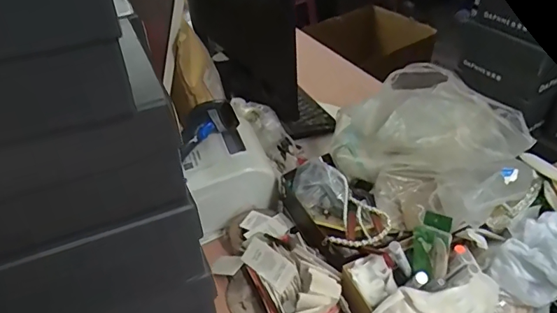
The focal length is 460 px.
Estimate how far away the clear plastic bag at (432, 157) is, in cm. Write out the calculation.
Edges: (331, 142), (535, 142)
Actual span ≈ 33.5 cm
Span in the image = 535 - 331 = 204 px
Depth = focal length * actual span / span in the image = 460 * 33.5 / 204 = 75.5 cm
